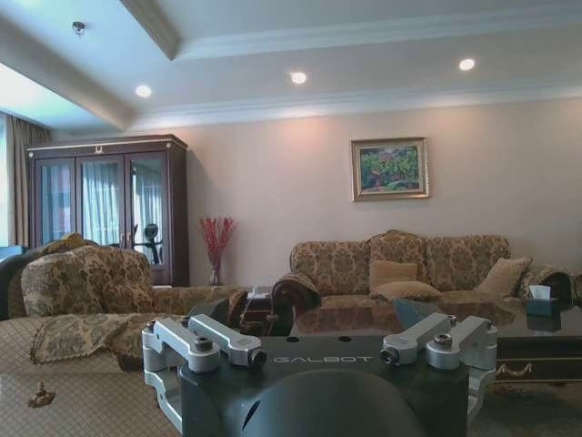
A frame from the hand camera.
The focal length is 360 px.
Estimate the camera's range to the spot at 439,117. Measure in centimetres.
371.4 centimetres
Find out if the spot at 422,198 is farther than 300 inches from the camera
no
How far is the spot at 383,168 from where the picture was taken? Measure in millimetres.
3711 millimetres
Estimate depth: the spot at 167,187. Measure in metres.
3.485 metres
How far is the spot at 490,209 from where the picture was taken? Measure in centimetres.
360.9 centimetres
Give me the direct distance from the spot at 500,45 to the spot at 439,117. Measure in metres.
0.878 metres
